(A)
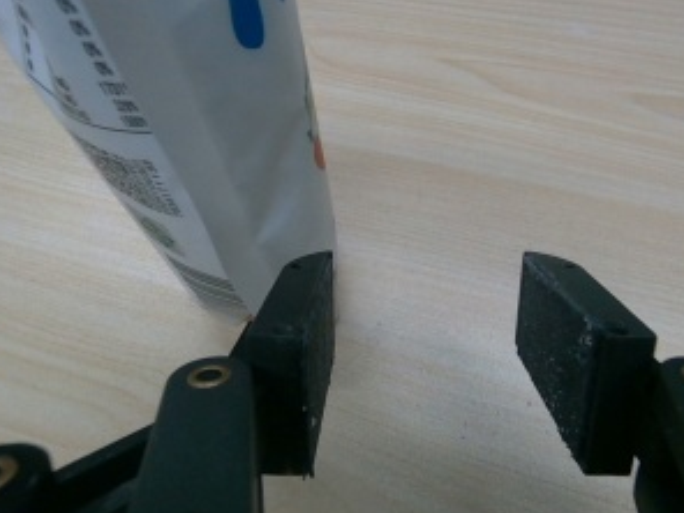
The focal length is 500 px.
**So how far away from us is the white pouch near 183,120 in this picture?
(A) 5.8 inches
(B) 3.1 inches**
B

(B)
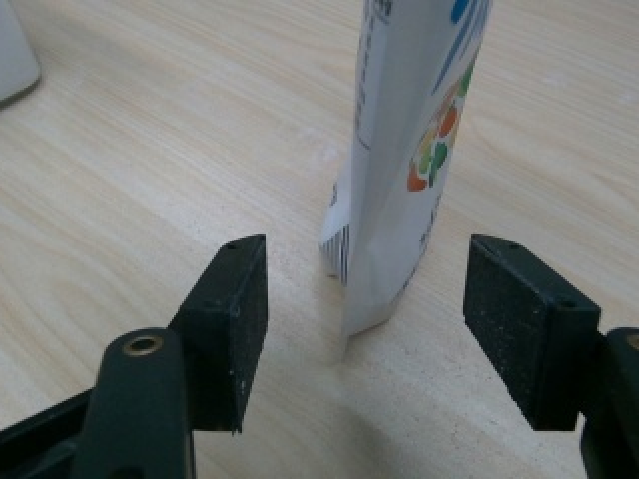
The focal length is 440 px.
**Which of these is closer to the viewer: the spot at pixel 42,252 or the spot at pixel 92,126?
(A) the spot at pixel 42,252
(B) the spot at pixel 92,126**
A

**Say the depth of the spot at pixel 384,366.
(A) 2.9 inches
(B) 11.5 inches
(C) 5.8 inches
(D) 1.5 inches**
C

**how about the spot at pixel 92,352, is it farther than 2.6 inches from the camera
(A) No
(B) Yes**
B

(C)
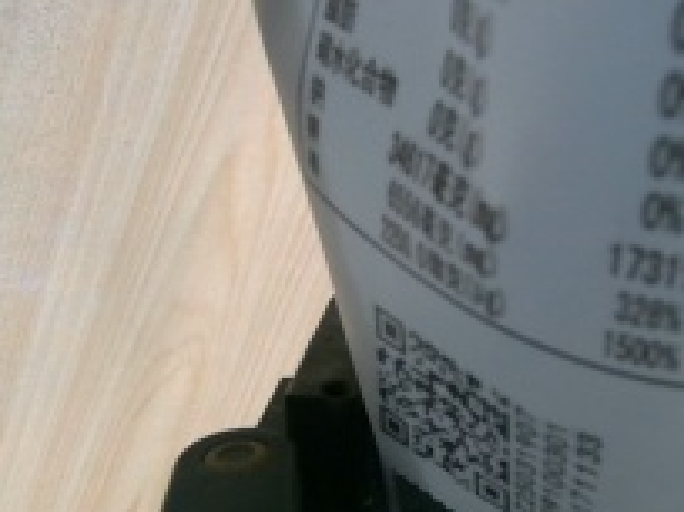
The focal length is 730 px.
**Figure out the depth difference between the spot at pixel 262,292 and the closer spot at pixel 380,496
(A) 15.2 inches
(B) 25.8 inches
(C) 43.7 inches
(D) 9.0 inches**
D

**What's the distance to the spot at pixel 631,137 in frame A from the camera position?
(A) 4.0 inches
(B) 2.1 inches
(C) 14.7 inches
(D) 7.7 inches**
D

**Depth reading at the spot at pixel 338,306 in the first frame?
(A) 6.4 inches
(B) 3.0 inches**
A

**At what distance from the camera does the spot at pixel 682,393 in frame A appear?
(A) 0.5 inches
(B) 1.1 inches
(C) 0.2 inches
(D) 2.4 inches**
D

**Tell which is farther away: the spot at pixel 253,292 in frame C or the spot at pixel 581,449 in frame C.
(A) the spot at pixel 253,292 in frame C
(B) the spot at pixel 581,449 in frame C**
A

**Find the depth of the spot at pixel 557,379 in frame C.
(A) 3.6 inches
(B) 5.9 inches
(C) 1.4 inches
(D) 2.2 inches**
D

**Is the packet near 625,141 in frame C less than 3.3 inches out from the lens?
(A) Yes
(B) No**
A

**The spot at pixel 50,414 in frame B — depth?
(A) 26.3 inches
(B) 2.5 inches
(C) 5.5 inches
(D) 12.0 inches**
B

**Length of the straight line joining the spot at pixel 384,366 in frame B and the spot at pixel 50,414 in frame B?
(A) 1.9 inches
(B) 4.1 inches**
B

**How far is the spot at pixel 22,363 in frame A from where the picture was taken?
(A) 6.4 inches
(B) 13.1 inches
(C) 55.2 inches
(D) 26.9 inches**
A

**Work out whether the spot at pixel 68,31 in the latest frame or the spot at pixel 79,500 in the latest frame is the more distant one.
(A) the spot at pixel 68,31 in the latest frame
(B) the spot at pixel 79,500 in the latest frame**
B

